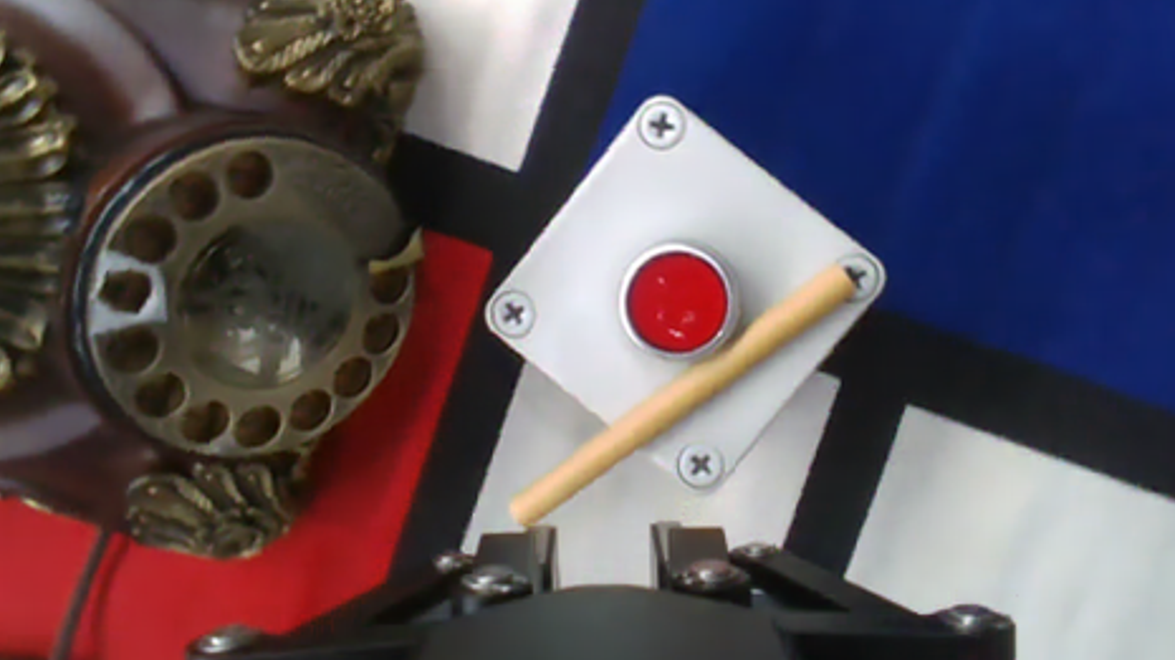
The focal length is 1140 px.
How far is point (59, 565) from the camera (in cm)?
38.7
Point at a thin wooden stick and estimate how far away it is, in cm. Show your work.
Pixel: (819, 299)
Opposite edges: (513, 516), (848, 276)
Apparent size = √((848 − 513)² + (516 − 276)²) = 412 px
Actual size ≈ 10.0 cm
Distance = focal length × actual size / apparent size = 1140 × 10.0 / 412 = 27.7 cm
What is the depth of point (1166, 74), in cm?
34.3
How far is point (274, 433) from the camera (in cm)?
29.8
